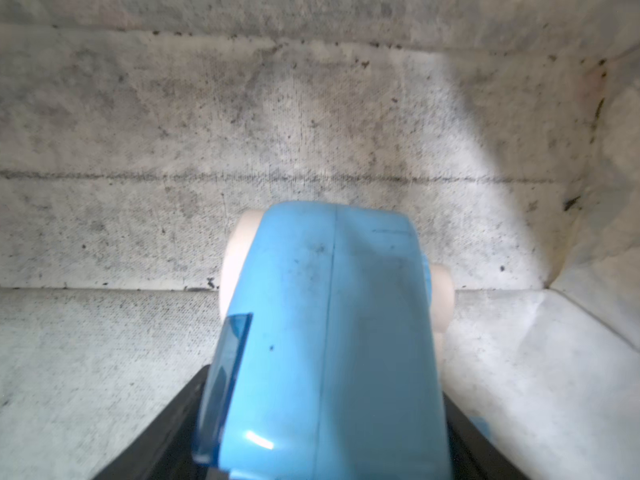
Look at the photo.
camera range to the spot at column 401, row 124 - 16.0 cm.
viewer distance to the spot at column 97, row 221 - 16.1 cm.
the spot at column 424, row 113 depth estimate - 16.0 cm.
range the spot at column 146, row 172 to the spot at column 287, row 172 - 8.4 cm.
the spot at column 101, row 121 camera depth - 15.0 cm.
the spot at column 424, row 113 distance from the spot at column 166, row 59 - 15.0 cm.
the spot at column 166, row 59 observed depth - 14.6 cm.
